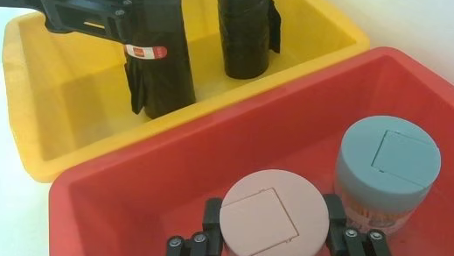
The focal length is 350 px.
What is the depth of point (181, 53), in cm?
25.7
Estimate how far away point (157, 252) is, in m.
0.223
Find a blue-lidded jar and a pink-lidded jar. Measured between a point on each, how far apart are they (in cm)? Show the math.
Blue-lidded jar: at (387, 158), depth ≈ 16.6 cm
Pink-lidded jar: at (269, 223), depth ≈ 15.4 cm
Gap in the image plane ≈ 6.4 cm
Depth gap = 16.6 − 15.4 = 1.2 cm
Total distance = √(gap in the image plane² + depth gap²) = √(6.4² + 1.2²) = 6.5 cm
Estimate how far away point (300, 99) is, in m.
0.224
